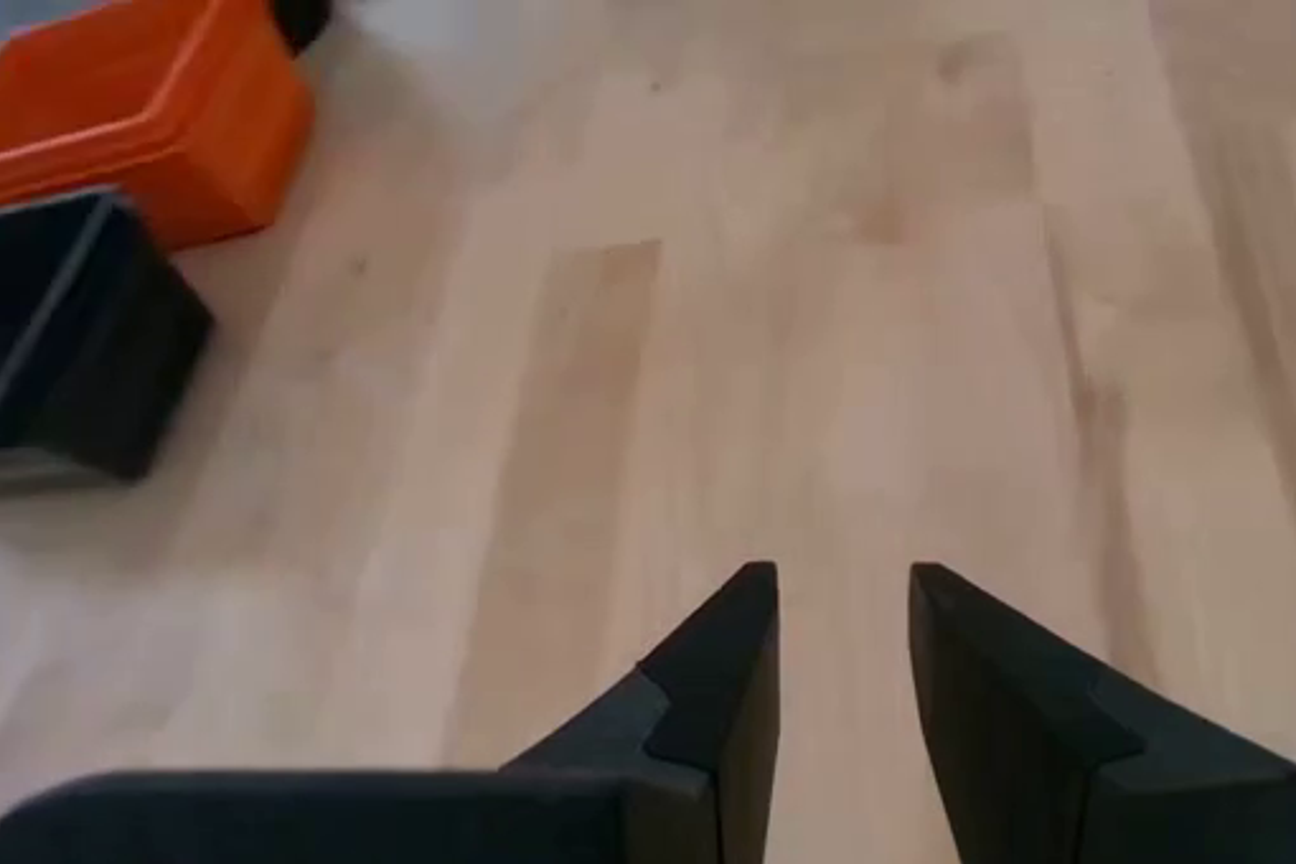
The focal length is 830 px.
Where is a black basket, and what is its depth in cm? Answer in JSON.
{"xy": [77, 313], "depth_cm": 30.4}
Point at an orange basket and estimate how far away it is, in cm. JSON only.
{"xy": [184, 72], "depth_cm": 35.2}
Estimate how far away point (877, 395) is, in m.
0.261
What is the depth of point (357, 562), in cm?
28.7
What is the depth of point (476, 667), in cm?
25.4
